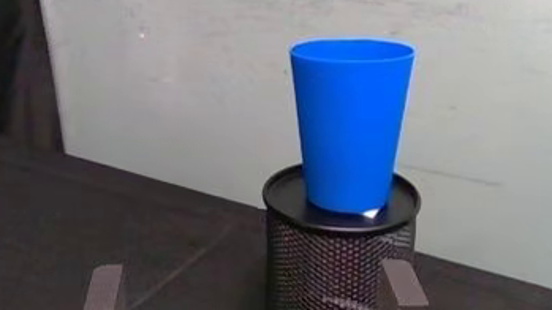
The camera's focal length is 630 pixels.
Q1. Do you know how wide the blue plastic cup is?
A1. about 5.0 cm

